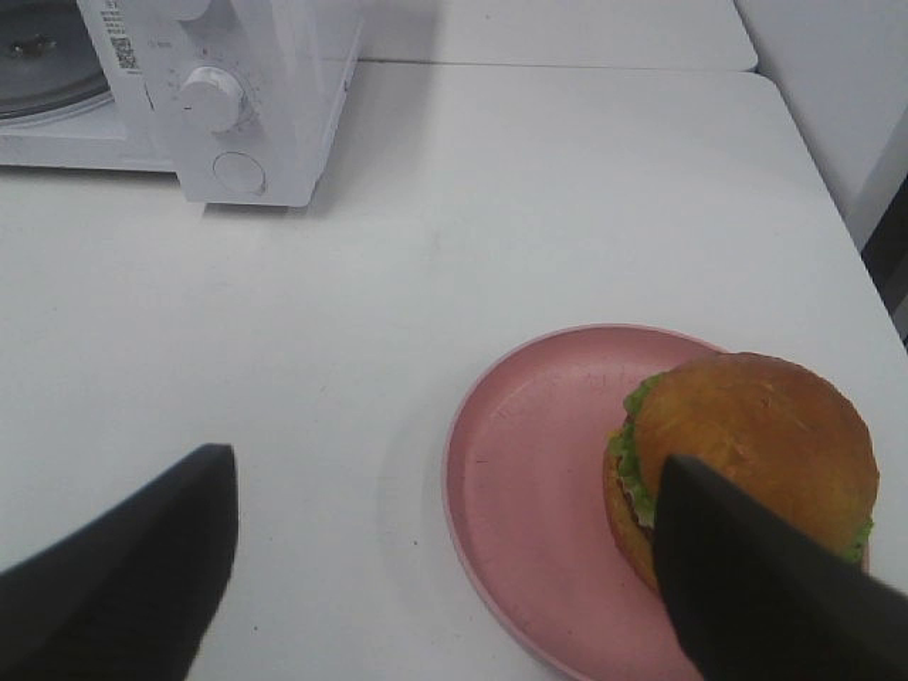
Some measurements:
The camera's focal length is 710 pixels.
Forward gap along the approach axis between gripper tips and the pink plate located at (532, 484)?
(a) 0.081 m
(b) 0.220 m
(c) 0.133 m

b

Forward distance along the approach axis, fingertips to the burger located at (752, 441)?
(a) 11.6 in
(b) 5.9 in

b

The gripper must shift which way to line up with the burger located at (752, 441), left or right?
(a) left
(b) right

b

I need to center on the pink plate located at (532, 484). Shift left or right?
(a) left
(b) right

b

